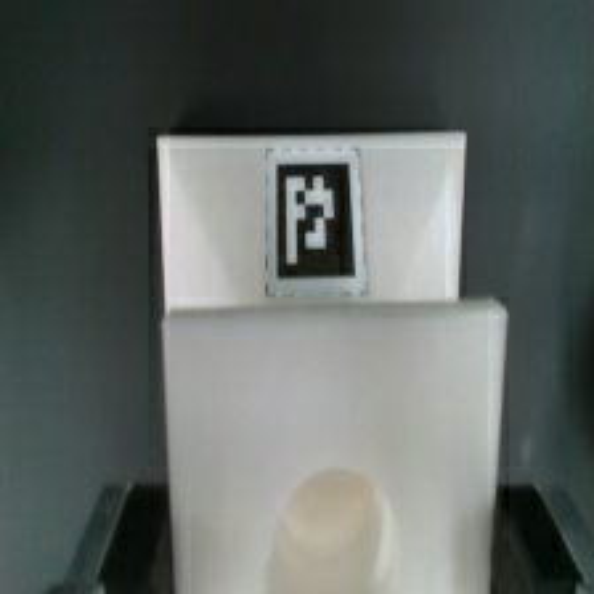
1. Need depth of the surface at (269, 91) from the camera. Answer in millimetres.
124 millimeters
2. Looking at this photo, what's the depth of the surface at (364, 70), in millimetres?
125 millimeters
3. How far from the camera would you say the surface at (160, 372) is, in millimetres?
134 millimeters
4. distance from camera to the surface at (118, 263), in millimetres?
129 millimeters
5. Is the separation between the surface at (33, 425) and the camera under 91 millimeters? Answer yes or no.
no
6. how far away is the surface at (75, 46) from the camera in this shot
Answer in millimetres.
120 millimeters
